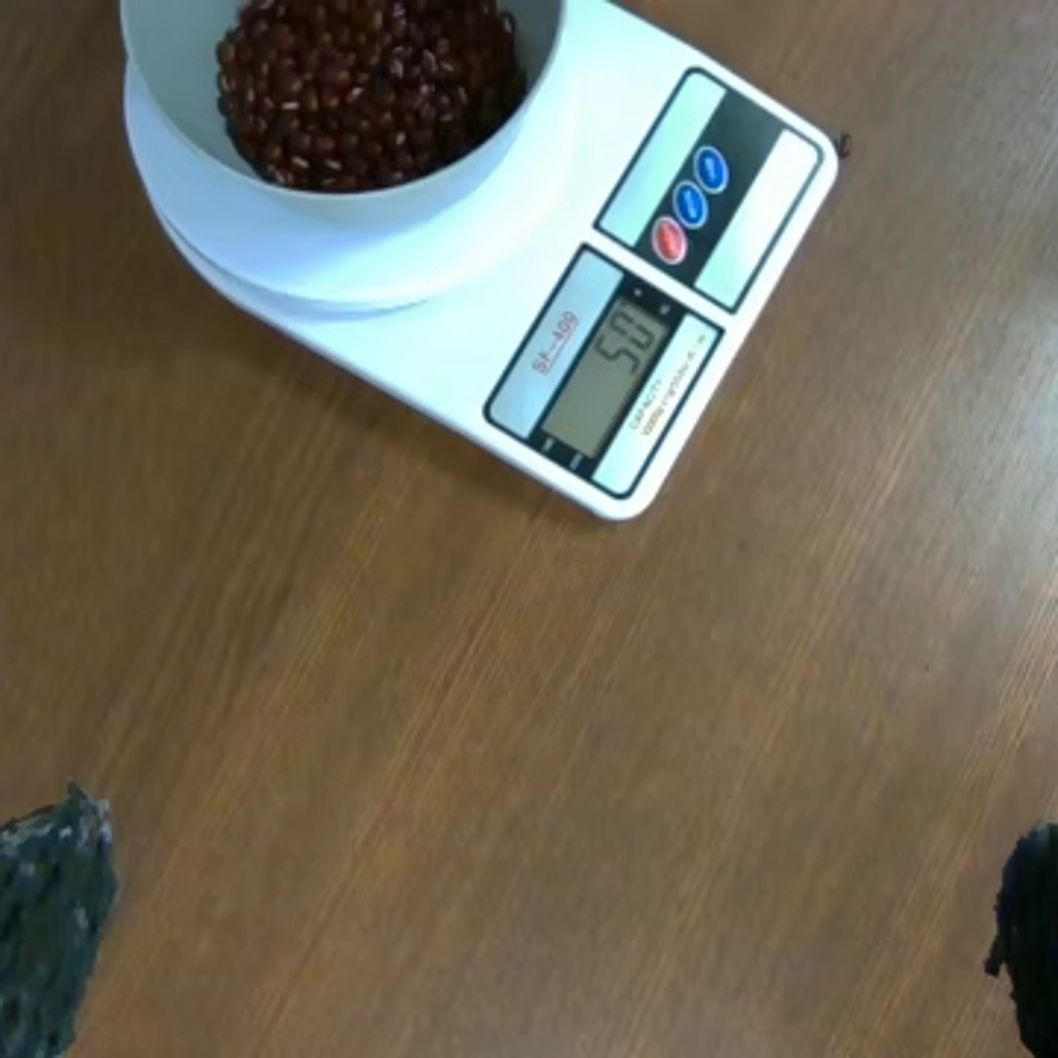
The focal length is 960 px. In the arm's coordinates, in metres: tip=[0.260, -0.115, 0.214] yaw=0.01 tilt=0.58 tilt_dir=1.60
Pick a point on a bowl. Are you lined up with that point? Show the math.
Bowl: pixel (189, 89)
Going straight down, the gripper lands at: (578, 718)
Error right in the picture ≈ -0.114 m
Error up in the picture ≈ 0.183 m
Picture right, in the arm's axes = (cos(yaw), sin(yaw)) = (cos(0.01), sin(0.01)) = (1.000, 0.010)
Picture up, in the arm's axes = (-sin(yaw), cos(yaw)) = (-0.010, 1.000)
Move = error right * picture right + error up * picture up = -0.114 * (1.000, 0.010) + 0.183 * (-0.010, 1.000) = (-0.116, 0.182) m
Goal = tip + move = (0.260, -0.115) + (-0.116, 0.182) = (0.144, 0.067) m
Length of the move = sqrt((-0.116)^2 + 0.182^2) = 0.216 m
Lined up (within 0.02 m)? 0.216 >= 0.02, so no
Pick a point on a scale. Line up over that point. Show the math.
Scale: pixel (548, 307)
Going straight down, the gripper lands at: (578, 718)
Error right in the picture ≈ -0.011 m
Error up in the picture ≈ 0.134 m
Picture right, in the arm's axes = (cos(yaw), sin(yaw)) = (cos(0.01), sin(0.01)) = (1.000, 0.010)
Picture up, in the arm's axes = (-sin(yaw), cos(yaw)) = (-0.010, 1.000)
Move = error right * picture right + error up * picture up = -0.011 * (1.000, 0.010) + 0.134 * (-0.010, 1.000) = (-0.012, 0.134) m
Goal = tip + move = (0.260, -0.115) + (-0.012, 0.134) = (0.248, 0.019) m
Length of the move = sqrt((-0.012)^2 + 0.134^2) = 0.135 m
Already lined up (within 0.02 m)? 0.135 >= 0.02, so no
